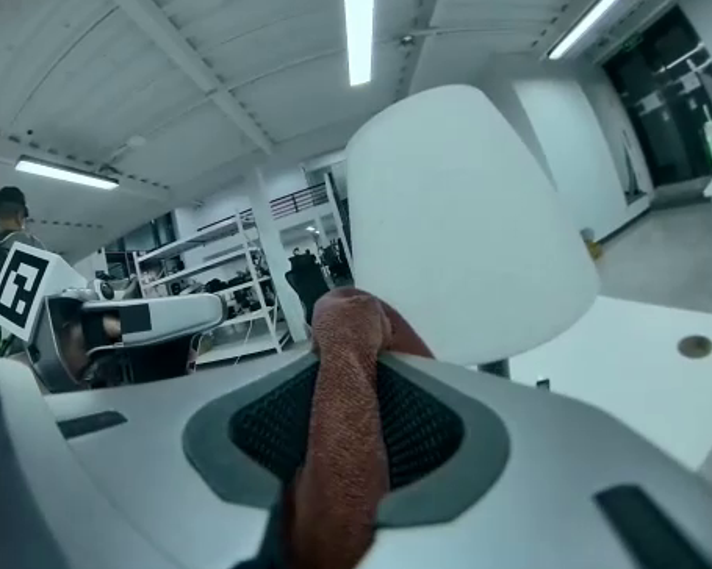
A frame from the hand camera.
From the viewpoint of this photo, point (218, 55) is 1.18 m away.
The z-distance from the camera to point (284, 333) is 3.23 m.
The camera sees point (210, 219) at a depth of 5.17 m.
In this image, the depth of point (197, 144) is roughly 2.28 m.
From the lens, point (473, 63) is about 2.02 m away.
